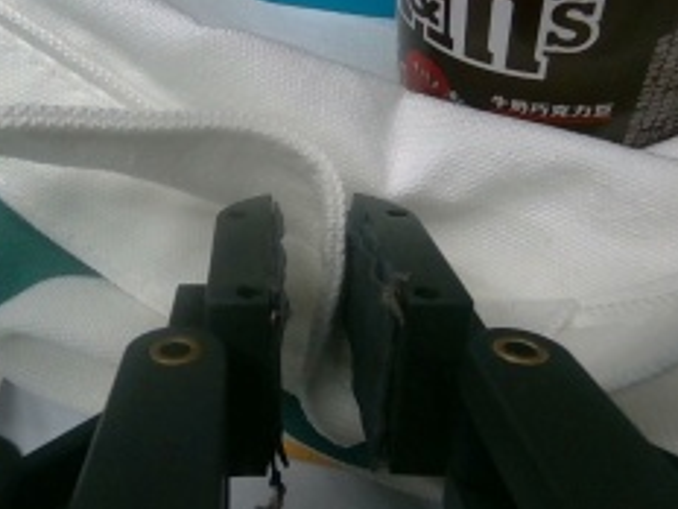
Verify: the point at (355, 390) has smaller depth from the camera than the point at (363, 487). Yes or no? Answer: Yes
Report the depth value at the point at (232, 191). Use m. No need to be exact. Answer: 0.09 m
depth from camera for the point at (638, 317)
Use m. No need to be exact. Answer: 0.10 m
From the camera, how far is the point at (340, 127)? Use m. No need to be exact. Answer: 0.09 m
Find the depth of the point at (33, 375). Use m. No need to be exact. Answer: 0.09 m
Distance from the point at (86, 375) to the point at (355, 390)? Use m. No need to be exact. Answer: 0.04 m
